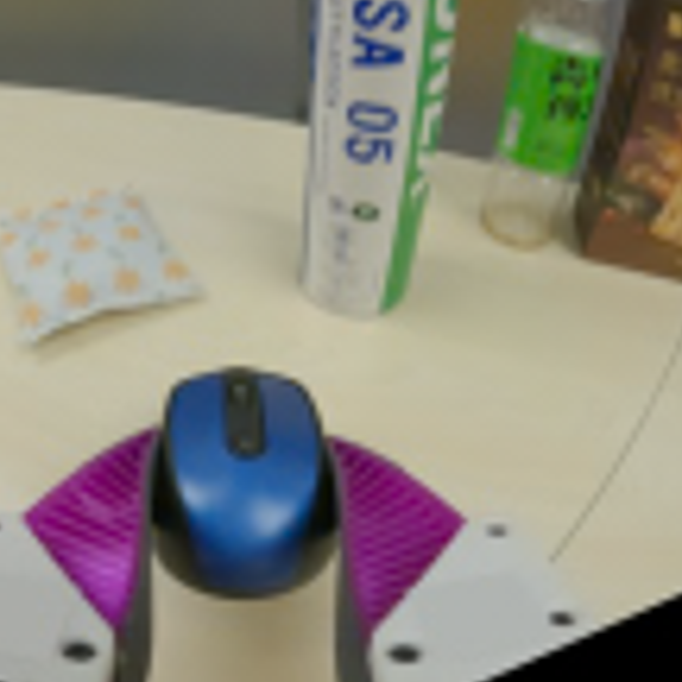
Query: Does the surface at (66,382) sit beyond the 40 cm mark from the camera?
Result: No
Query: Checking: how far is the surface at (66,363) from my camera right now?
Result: Around 26.9 cm
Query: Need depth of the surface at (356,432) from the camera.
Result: Around 26.4 cm
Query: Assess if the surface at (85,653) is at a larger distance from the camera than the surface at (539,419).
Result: No
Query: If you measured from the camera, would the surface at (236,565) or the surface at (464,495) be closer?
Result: The surface at (236,565)
